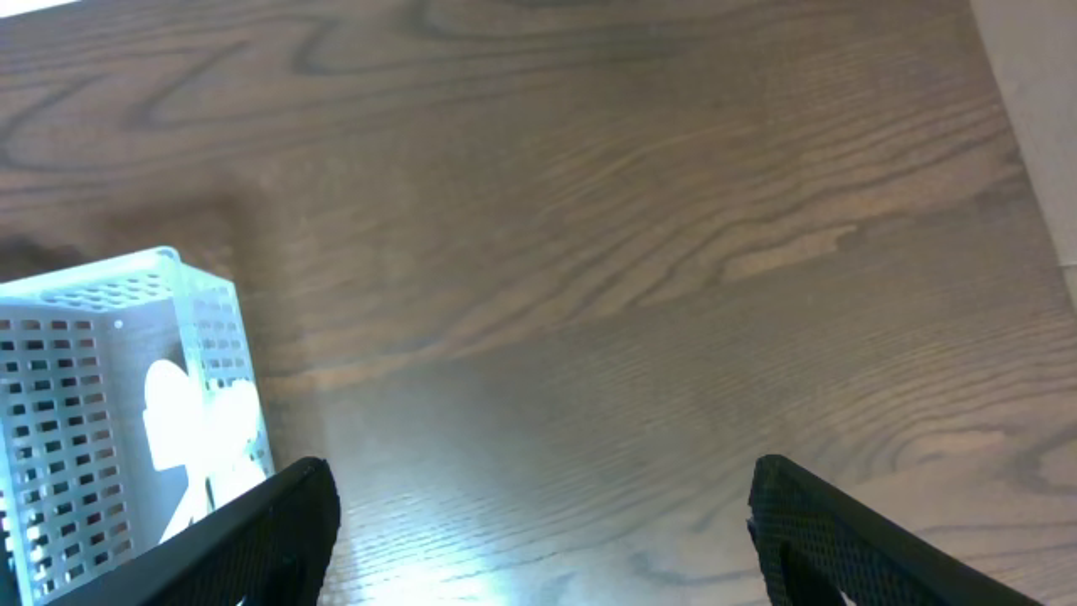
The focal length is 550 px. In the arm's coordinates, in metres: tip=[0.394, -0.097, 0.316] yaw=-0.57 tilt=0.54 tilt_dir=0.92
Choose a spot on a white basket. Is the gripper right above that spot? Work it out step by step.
White basket: at (98, 318)
Where the gripper would land: (515, 394)
Gap right in the picture ≈ -0.310 m
Gap up in the picture ≈ 0.054 m
Picture right, in the arm's axes = (cos(yaw), sin(yaw)) = (cos(-0.57), sin(-0.57)) = (0.842, -0.540)
Picture up, in the arm's axes = (-sin(yaw), cos(yaw)) = (0.540, 0.842)
Move = gap right × picture right + gap up × picture up = -0.310 × (0.842, -0.540) + 0.054 × (0.540, 0.842) = (-0.232, 0.213) m
Target = tip + move = (0.394, -0.097) + (-0.232, 0.213) = (0.162, 0.116) m
Distance to move = √((-0.232)² + 0.213²) = 0.315 m
Lined up (within 0.02 m)? 0.315 ≥ 0.02, so no
